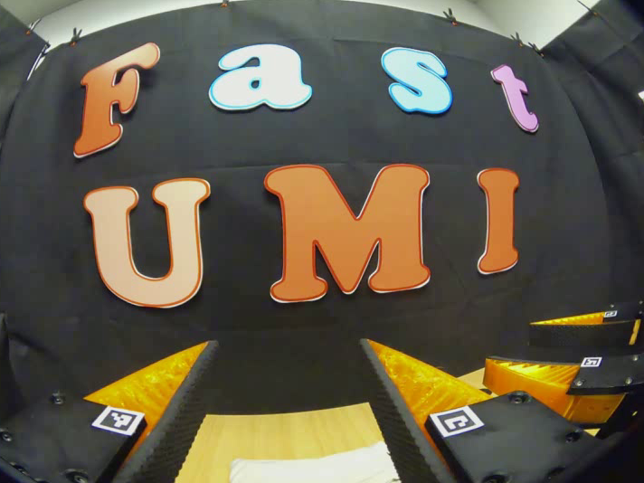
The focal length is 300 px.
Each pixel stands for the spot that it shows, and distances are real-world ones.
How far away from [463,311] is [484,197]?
1.209 feet

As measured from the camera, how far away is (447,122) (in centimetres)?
69.6

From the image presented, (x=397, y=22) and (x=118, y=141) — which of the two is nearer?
(x=118, y=141)

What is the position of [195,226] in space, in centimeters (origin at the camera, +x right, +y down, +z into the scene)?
(-27.6, -3.6, 59.1)

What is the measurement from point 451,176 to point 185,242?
68.5 cm

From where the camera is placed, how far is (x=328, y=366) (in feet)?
2.26

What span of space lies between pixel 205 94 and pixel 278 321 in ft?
2.14

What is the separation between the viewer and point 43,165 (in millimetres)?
503

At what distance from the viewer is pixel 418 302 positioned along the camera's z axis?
70.8cm

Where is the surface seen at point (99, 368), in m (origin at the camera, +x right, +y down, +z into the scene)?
(-0.611, 0.426, 0.561)

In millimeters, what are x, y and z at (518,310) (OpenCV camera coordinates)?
(670, 268, 788)

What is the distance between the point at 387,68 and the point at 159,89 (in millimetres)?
619

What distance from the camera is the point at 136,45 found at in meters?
0.53

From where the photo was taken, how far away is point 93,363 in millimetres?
556

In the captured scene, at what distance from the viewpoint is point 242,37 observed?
0.59 meters

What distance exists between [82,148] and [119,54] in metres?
0.36

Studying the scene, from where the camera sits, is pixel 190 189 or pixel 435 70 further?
pixel 435 70

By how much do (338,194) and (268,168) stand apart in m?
0.17

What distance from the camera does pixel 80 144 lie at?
536mm

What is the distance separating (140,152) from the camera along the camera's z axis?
0.56 m
